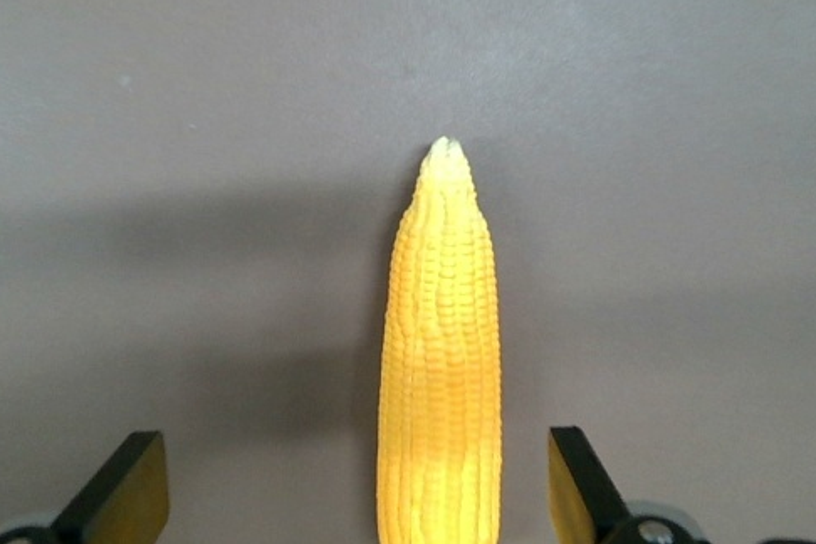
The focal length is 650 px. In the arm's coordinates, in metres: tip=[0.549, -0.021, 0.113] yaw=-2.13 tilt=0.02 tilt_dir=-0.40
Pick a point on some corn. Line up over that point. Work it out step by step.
Corn: pixel (440, 383)
Going straight down, the gripper lands at: (375, 313)
Gap right in the picture ≈ 0.025 m
Gap up in the picture ≈ -0.013 m
Picture right, in the arm's axes = (cos(yaw), sin(yaw)) = (cos(-2.13), sin(-2.13)) = (-0.531, -0.848)
Picture up, in the arm's axes = (-sin(yaw), cos(yaw)) = (0.848, -0.531)
Move = gap right * picture right + gap up * picture up = 0.025 * (-0.531, -0.848) + (-0.013) * (0.848, -0.531) = (-0.024, -0.014) m
Target = tip + move = (0.549, -0.021) + (-0.024, -0.014) = (0.525, -0.035) m
Length of the move = sqrt((-0.024)^2 + (-0.014)^2) = 0.028 m
Already lined up (within 0.02 m)? 0.028 >= 0.02, so no
